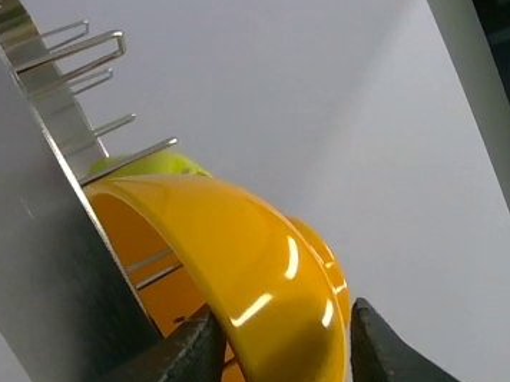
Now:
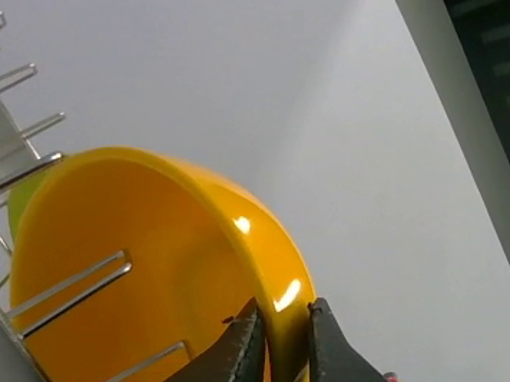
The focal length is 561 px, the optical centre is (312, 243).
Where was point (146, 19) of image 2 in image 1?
[198, 33]
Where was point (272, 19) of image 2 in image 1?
[318, 38]
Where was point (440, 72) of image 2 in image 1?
[475, 98]
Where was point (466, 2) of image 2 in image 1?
[504, 30]
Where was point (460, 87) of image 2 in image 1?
[495, 114]
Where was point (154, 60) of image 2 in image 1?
[203, 72]
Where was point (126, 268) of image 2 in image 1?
moved
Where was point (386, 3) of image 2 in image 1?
[428, 28]
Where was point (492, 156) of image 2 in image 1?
out of view
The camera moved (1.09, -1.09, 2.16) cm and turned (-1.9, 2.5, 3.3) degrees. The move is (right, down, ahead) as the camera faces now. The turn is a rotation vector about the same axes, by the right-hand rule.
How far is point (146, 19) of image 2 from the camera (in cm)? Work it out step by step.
In image 1: (198, 33)
Lens distortion: small
With the camera's turn undone = (198, 33) rotated by (1.9, -2.5, -3.3) degrees = (158, 17)
Shift in x = 158 - 146 = 12 px
Pixels from centre = 158 - 312 = -154 px
Depth = (focal length × move right - pixels from centre × move ahead) / shift = (561 × 1.09 - (-154) × 2.16) / 12 = (611.49 - (-332.64)) / 12 = 944.13 / 12 = 78.7 cm
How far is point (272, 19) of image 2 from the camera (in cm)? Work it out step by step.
In image 1: (318, 38)
Lens distortion: small
With the camera's turn undone = (318, 38) rotated by (1.9, -2.5, -3.3) degrees = (281, 17)
Shift in x = 281 - 272 = 9 px, too small to triangulate
Estimated depth ≈ 85.6 cm
